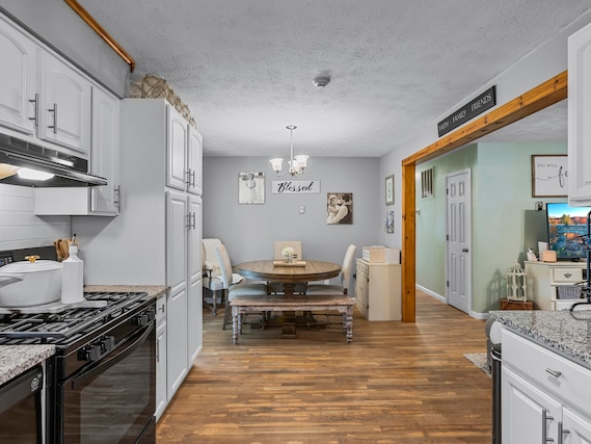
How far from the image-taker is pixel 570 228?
15.8ft

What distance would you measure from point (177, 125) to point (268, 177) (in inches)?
143

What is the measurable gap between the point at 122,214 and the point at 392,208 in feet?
13.4

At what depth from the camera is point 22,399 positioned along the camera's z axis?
1140mm

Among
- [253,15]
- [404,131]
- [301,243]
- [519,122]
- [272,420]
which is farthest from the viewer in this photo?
[301,243]

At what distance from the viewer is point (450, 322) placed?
475 centimetres

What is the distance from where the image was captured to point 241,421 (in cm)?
244

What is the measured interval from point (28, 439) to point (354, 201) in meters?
5.60

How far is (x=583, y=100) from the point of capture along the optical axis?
1.58 metres

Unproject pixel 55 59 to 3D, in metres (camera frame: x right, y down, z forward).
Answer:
(-1.16, -0.79, 1.86)

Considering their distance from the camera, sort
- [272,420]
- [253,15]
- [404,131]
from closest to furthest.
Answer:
[253,15], [272,420], [404,131]

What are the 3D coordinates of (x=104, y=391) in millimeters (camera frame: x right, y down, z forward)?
(-775, 686, 1558)

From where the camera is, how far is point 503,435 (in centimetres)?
164

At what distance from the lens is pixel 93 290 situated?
2.27 metres

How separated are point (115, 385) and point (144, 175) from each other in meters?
1.29

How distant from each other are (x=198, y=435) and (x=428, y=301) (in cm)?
464

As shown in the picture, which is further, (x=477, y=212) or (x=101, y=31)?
(x=477, y=212)

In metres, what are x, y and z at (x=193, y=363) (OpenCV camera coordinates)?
(-0.88, 1.22, 3.31)

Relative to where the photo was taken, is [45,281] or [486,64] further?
[486,64]

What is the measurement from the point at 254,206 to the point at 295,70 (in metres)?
3.64

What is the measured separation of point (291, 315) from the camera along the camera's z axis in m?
4.42

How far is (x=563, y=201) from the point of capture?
4990mm

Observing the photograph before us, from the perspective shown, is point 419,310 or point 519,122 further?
point 419,310
